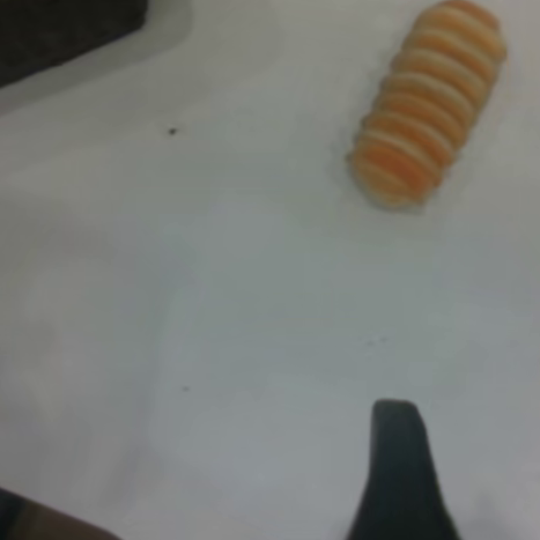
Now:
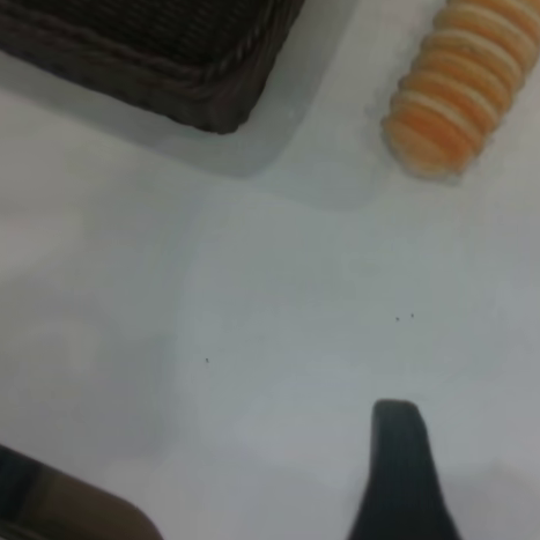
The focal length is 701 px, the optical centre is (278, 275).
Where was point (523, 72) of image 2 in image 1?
[475, 110]
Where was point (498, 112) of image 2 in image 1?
[454, 147]
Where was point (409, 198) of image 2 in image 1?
[375, 229]
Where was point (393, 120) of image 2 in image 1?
[358, 157]
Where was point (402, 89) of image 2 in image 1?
[365, 128]
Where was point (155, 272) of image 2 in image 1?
[133, 306]
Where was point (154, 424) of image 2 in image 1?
[135, 456]
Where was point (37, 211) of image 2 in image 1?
[16, 251]
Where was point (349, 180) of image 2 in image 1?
[318, 214]
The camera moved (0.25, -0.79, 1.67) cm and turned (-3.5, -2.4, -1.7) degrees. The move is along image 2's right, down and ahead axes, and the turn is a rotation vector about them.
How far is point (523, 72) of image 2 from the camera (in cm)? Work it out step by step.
Match in image 1: (475, 110)
Lens distortion: small
With the camera's turn undone = (475, 110) rotated by (3.5, 2.4, 1.7) degrees = (516, 68)
Disparity in x = 516 - 523 = -7 px, too small to triangulate
Depth by eye ≈ 41.1 cm
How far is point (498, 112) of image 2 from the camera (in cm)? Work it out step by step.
Match in image 1: (454, 147)
Lens distortion: small
With the camera's turn undone = (454, 147) rotated by (3.5, 2.4, 1.7) degrees = (493, 106)
Disparity in y = 106 - 112 = -6 px, too small to triangulate
Depth by eye ≈ 40.1 cm
